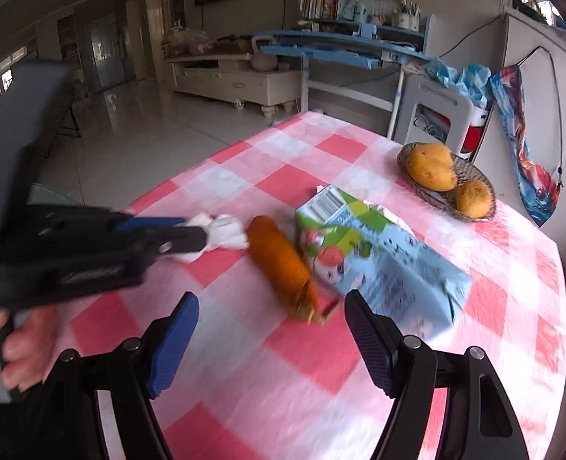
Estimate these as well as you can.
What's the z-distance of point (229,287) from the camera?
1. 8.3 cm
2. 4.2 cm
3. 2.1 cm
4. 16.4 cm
4
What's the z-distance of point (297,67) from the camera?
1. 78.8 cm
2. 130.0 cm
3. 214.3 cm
2
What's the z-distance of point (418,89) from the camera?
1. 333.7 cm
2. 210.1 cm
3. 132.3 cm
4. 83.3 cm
4
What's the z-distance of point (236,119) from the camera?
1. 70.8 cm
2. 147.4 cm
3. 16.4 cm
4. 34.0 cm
2
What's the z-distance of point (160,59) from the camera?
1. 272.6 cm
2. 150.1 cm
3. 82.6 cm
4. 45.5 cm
1
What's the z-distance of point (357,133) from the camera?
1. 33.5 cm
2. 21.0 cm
1
